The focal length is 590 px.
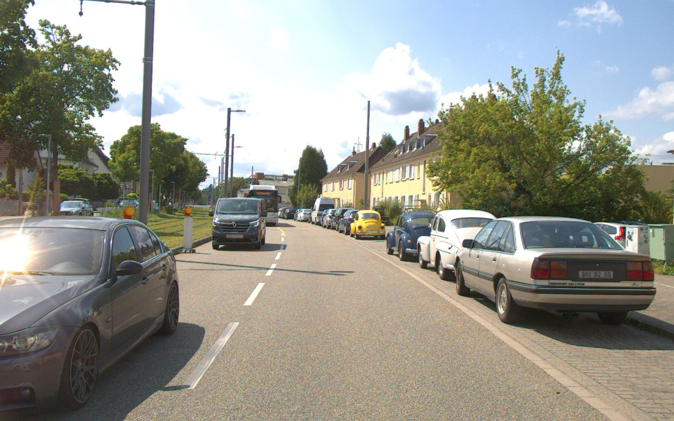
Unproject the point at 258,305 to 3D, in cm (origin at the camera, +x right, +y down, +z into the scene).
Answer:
(-128, 147, 963)

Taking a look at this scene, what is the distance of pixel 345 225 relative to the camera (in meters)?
36.1

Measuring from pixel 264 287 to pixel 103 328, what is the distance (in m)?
7.03

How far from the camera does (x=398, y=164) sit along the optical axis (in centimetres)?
6208

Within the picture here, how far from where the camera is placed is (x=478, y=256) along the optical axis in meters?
9.58

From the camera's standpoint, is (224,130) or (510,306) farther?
(224,130)

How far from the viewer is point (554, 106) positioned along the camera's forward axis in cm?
3292

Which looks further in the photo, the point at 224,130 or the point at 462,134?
the point at 224,130

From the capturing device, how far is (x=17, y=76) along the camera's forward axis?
2454cm

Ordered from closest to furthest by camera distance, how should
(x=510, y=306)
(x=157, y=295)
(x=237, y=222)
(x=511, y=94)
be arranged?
(x=157, y=295) → (x=510, y=306) → (x=237, y=222) → (x=511, y=94)

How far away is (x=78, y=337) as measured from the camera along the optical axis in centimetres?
466

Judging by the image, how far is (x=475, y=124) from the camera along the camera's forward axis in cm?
3650

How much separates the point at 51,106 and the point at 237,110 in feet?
53.2

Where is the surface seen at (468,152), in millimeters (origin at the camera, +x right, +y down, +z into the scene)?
(8143, -3434, 36703)

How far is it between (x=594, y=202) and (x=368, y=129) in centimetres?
2162

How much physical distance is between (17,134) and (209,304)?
2798 centimetres

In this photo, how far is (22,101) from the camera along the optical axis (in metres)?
32.6

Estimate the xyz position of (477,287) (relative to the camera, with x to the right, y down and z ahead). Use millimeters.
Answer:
(2344, 1229, 9870)

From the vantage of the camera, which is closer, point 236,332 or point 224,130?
point 236,332

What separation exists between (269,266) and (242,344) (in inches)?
371

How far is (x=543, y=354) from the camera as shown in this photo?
6443 millimetres

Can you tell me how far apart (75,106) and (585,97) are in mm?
31920

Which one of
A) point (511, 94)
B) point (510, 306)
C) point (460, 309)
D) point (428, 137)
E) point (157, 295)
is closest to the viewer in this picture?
point (157, 295)
